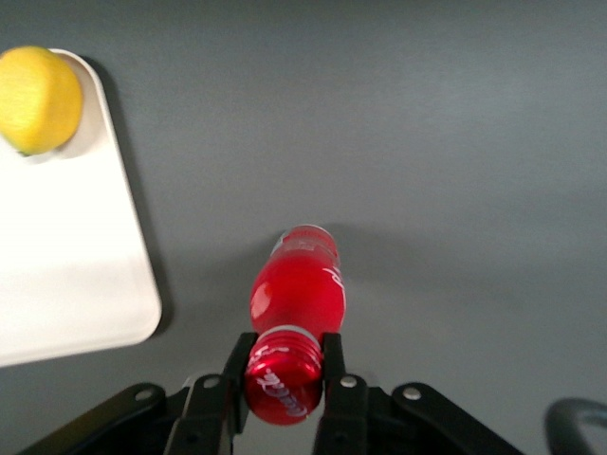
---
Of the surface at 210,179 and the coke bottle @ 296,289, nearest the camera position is the coke bottle @ 296,289.
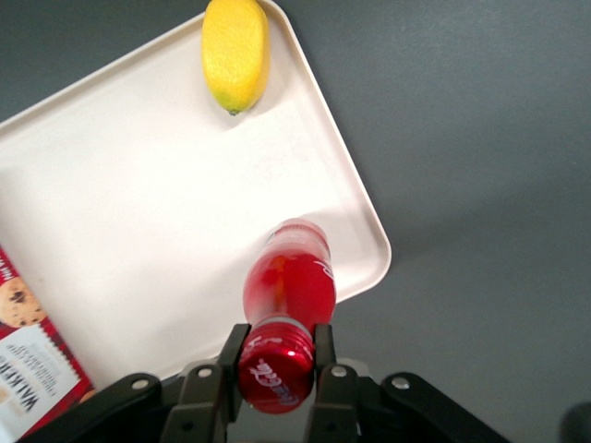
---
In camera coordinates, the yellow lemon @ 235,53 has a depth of 9.8 inches.
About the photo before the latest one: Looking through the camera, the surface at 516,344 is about 14.0 inches away.
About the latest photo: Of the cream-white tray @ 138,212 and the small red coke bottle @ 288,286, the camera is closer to the small red coke bottle.
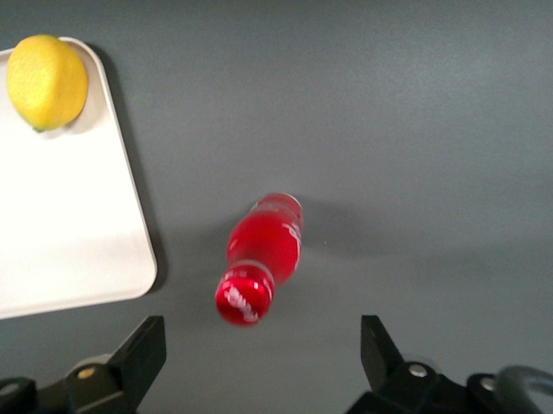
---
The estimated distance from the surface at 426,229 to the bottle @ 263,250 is 8.2 inches.
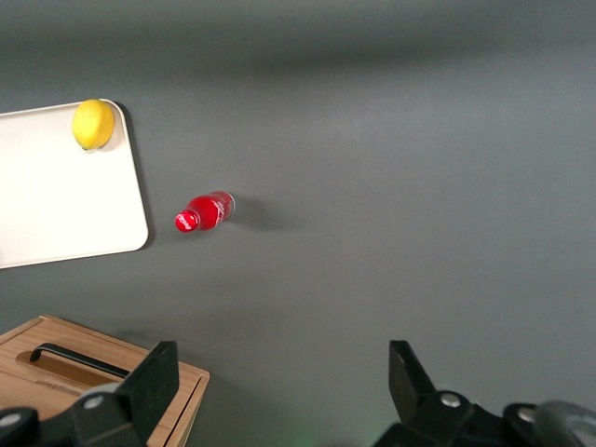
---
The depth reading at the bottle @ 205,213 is 19.0 inches.
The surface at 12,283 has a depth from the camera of 26.3 inches.
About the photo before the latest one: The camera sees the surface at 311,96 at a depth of 12.5 inches.
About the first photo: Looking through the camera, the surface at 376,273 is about 13.5 inches away.
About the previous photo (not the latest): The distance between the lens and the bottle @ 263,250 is 7.7 inches.
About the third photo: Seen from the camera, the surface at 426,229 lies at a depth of 13.2 inches.
